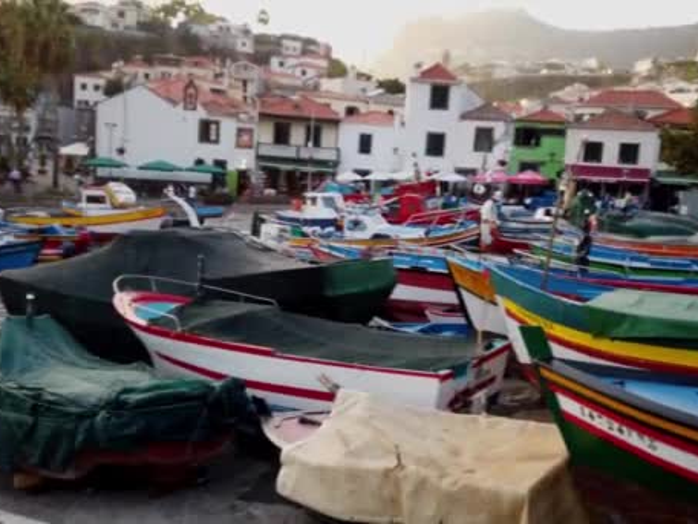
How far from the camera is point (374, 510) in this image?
23.4 feet

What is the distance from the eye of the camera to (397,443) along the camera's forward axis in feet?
24.4

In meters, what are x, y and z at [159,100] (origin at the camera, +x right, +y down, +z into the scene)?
(-11.34, -9.69, 49.12)

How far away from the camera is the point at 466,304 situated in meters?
14.0

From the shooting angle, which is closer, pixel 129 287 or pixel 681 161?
pixel 129 287

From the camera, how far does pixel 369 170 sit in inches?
2052

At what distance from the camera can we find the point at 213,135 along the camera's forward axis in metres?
50.2

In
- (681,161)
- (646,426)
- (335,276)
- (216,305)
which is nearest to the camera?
(646,426)

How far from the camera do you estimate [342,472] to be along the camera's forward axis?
285 inches

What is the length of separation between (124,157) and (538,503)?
4611cm

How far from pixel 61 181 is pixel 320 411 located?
136 feet

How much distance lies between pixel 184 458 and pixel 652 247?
518 inches

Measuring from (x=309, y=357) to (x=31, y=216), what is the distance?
1823cm

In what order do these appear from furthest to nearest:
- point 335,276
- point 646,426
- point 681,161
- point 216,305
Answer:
point 681,161, point 335,276, point 216,305, point 646,426

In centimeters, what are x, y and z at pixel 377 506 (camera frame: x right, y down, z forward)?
(25, 212, 713)

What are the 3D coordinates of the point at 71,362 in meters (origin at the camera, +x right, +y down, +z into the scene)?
(-3.31, 1.20, 9.76)

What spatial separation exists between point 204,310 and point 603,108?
1788 inches

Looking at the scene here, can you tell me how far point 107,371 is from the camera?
930 centimetres

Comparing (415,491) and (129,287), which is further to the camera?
(129,287)

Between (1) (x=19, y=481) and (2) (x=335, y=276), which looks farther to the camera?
(2) (x=335, y=276)

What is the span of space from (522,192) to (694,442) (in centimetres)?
4023

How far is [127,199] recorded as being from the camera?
103 ft

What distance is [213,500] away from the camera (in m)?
8.42
